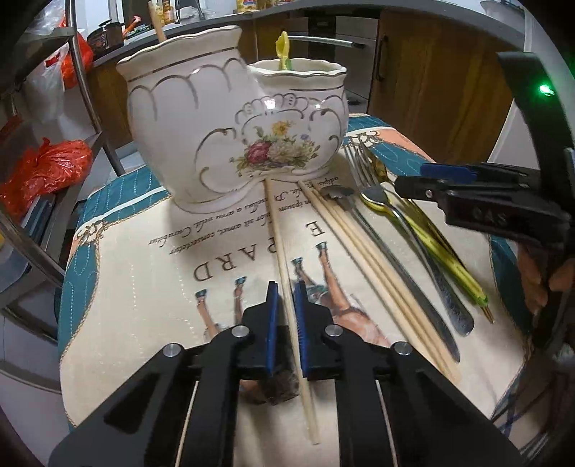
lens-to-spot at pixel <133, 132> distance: 11 centimetres
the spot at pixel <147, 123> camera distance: 10 centimetres
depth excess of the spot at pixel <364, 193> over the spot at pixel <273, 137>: 3 centimetres
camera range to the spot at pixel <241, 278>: 14 centimetres
